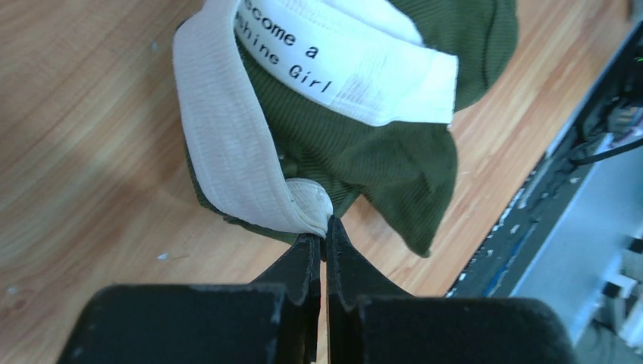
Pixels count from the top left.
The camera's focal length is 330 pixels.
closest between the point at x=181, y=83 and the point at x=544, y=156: the point at x=181, y=83
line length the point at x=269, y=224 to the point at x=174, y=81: 2.7 in
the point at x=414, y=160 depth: 6.6 in
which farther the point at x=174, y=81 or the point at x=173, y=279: the point at x=173, y=279
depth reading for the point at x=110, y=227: 5.2 in
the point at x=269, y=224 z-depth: 4.8 in
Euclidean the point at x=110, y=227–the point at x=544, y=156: 14.7 in
